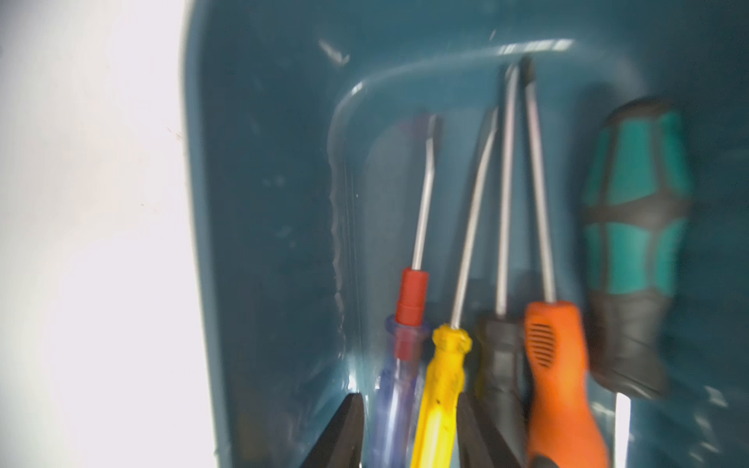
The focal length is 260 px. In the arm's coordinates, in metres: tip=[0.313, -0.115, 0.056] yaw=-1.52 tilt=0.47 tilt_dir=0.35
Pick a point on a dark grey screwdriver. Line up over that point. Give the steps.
Dark grey screwdriver: pixel (500, 355)
Where the gripper would land: (404, 358)
Gap right in the picture ≈ 0.041 m
Gap up in the picture ≈ 0.009 m
Picture right, in the arm's axes = (cos(yaw), sin(yaw)) = (cos(-1.52), sin(-1.52)) = (0.051, -0.999)
Picture up, in the arm's axes = (-sin(yaw), cos(yaw)) = (0.999, 0.051)
Move = gap right × picture right + gap up × picture up = 0.041 × (0.051, -0.999) + 0.009 × (0.999, 0.051) = (0.011, -0.041) m
New position = tip + move = (0.313, -0.115) + (0.011, -0.041) = (0.324, -0.156) m
Distance to move = √(0.011² + (-0.041)²) = 0.042 m
Lined up to begin with (within 0.02 m)? 0.042 ≥ 0.02, so no
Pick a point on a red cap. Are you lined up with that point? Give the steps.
Red cap: pixel (408, 299)
Where the gripper would land: (404, 358)
Gap right in the picture ≈ 0.002 m
Gap up in the picture ≈ 0.029 m
Picture right, in the arm's axes = (cos(yaw), sin(yaw)) = (cos(-1.52), sin(-1.52)) = (0.051, -0.999)
Picture up, in the arm's axes = (-sin(yaw), cos(yaw)) = (0.999, 0.051)
Move = gap right × picture right + gap up × picture up = 0.002 × (0.051, -0.999) + 0.029 × (0.999, 0.051) = (0.029, -0.001) m
New position = tip + move = (0.313, -0.115) + (0.029, -0.001) = (0.342, -0.116) m
Distance to move = √(0.029² + (-0.001)²) = 0.029 m
Lined up (within 0.02 m)? 0.029 ≥ 0.02, so no
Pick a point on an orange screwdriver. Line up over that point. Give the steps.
Orange screwdriver: pixel (554, 365)
Where the gripper would land: (404, 358)
Gap right in the picture ≈ 0.060 m
Gap up in the picture ≈ 0.008 m, ignoring height (the point only appears below the landing spot because of the viewpoint)
Picture right, in the arm's axes = (cos(yaw), sin(yaw)) = (cos(-1.52), sin(-1.52)) = (0.051, -0.999)
Picture up, in the arm's axes = (-sin(yaw), cos(yaw)) = (0.999, 0.051)
Move = gap right × picture right + gap up × picture up = 0.060 × (0.051, -0.999) + 0.008 × (0.999, 0.051) = (0.011, -0.060) m
New position = tip + move = (0.313, -0.115) + (0.011, -0.060) = (0.324, -0.175) m
Distance to move = √(0.011² + (-0.060)²) = 0.061 m
Lined up to begin with (within 0.02 m)? 0.061 ≥ 0.02, so no
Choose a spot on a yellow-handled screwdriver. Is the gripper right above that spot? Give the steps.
Yellow-handled screwdriver: pixel (443, 389)
Where the gripper would land: (404, 358)
Gap right in the picture ≈ 0.018 m
Gap up in the picture ≈ -0.008 m
Picture right, in the arm's axes = (cos(yaw), sin(yaw)) = (cos(-1.52), sin(-1.52)) = (0.051, -0.999)
Picture up, in the arm's axes = (-sin(yaw), cos(yaw)) = (0.999, 0.051)
Move = gap right × picture right + gap up × picture up = 0.018 × (0.051, -0.999) + (-0.008) × (0.999, 0.051) = (-0.007, -0.018) m
New position = tip + move = (0.313, -0.115) + (-0.007, -0.018) = (0.306, -0.133) m
Distance to move = √((-0.007)² + (-0.018)²) = 0.019 m
Lined up (within 0.02 m)? 0.019 < 0.02, so yes
